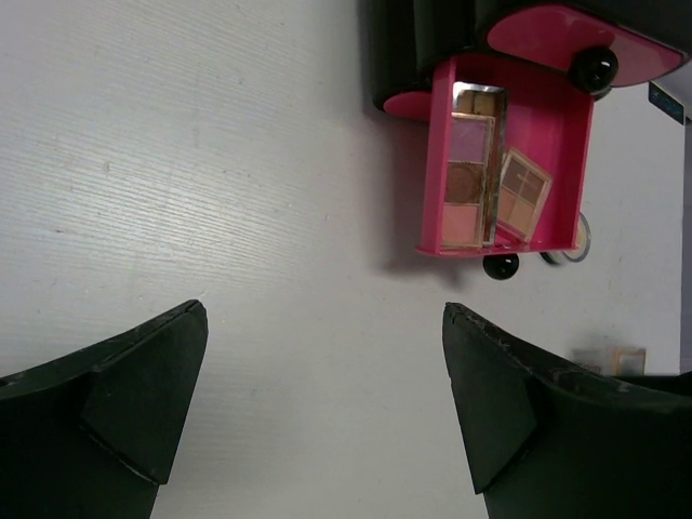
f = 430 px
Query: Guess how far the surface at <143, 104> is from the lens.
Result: 29.7 centimetres
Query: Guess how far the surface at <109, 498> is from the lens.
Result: 8.9 centimetres
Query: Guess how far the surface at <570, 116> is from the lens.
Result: 39.1 centimetres
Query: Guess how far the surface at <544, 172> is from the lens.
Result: 39.4 centimetres
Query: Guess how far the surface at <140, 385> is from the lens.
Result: 10.1 centimetres
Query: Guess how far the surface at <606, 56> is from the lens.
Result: 28.4 centimetres
